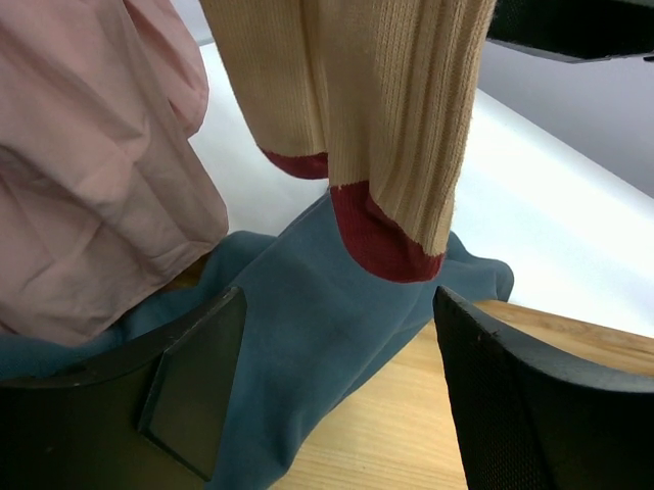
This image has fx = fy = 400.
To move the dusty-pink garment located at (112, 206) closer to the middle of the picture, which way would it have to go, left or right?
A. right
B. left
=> A.
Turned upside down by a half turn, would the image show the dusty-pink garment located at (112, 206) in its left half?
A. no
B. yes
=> A.
